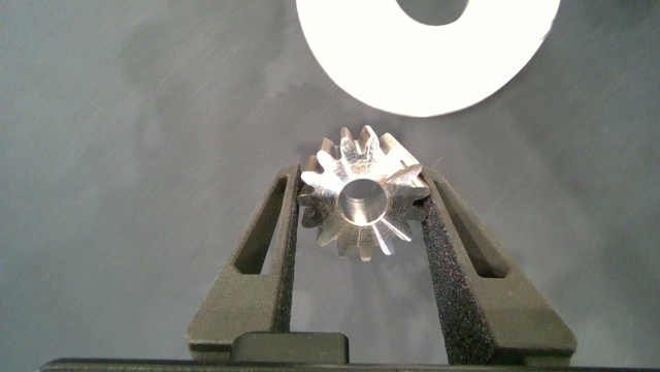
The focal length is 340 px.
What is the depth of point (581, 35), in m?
0.187
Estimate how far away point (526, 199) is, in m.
0.199
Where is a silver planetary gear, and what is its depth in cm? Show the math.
Pixel: (367, 161)
Opposite edges: (337, 244), (393, 137)
Apparent size = √((393 - 337)² + (244 - 137)²) = 121 px
Actual size ≈ 4.1 cm
Depth = focal length × actual size / apparent size = 340 × 4.1 / 121 = 11.5 cm
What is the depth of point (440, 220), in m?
0.095
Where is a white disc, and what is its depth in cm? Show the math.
Pixel: (418, 68)
Opposite edges: (317, 58), (530, 58)
Apparent size = 530 - 317 = 213 px
Actual size ≈ 11.6 cm
Depth = focal length × actual size / apparent size = 340 × 11.6 / 213 = 18.5 cm
